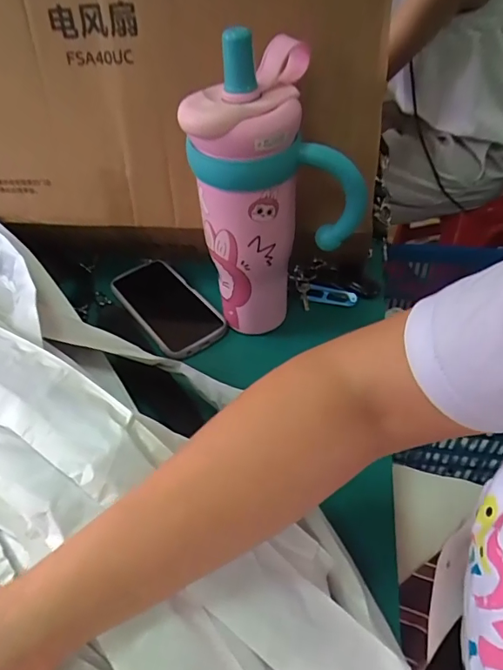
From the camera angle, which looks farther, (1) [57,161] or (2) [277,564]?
(1) [57,161]

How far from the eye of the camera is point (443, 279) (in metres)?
1.182

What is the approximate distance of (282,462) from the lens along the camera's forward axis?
276mm

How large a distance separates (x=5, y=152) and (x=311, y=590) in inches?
21.11

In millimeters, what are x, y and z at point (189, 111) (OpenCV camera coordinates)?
(-49, -174, 379)

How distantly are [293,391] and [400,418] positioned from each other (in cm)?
6.4

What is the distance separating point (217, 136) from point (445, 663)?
45.6 centimetres

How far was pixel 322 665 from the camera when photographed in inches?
11.65

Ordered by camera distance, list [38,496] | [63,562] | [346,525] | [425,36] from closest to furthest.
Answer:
1. [63,562]
2. [38,496]
3. [346,525]
4. [425,36]

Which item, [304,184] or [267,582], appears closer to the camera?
[267,582]

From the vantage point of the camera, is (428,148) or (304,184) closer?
(304,184)

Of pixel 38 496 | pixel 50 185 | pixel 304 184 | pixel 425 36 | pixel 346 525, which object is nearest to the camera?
pixel 38 496

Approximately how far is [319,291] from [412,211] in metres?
0.677

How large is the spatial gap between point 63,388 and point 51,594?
14.3 centimetres

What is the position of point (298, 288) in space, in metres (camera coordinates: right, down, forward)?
(0.058, -0.058, 0.609)

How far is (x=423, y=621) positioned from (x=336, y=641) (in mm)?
234

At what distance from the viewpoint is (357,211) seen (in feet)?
1.487

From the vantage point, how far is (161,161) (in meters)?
0.517

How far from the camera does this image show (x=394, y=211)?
44.85 inches

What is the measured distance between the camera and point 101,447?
12.28 inches

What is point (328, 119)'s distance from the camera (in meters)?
0.601

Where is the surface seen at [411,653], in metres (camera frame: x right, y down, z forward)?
(0.162, 0.323, 0.494)

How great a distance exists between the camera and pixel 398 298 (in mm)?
1284
